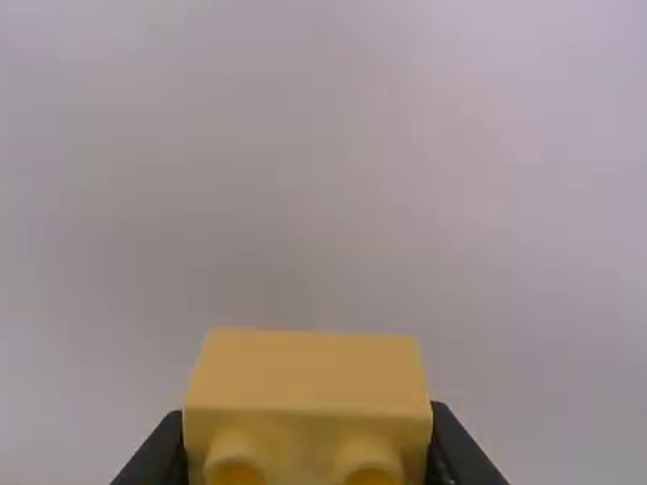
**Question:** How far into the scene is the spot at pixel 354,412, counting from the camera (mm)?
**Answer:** I'd estimate 84 mm.

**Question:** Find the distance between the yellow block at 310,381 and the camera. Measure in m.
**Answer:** Approximately 0.089 m.

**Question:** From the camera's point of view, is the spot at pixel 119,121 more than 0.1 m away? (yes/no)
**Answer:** yes

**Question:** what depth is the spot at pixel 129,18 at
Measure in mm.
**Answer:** The spot at pixel 129,18 sits about 152 mm away.

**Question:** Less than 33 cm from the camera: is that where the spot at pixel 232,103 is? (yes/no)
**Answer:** yes

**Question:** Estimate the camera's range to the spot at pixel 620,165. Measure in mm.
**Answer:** Roughly 160 mm from the viewpoint.

